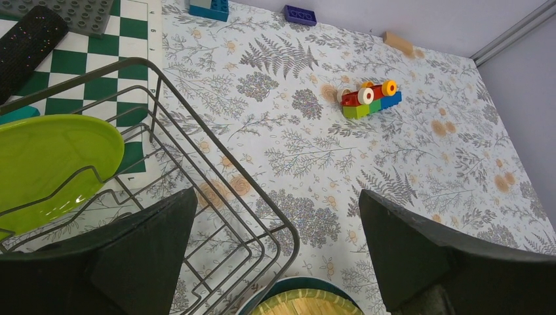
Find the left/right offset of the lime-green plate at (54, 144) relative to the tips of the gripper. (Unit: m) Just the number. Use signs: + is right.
-0.17

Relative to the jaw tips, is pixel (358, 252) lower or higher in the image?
lower

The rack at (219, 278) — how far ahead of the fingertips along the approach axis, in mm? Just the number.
24

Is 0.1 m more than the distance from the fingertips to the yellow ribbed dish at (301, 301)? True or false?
false

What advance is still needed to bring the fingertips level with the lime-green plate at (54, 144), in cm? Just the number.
7

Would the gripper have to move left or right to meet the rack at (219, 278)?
left

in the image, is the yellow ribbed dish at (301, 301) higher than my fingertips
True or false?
false

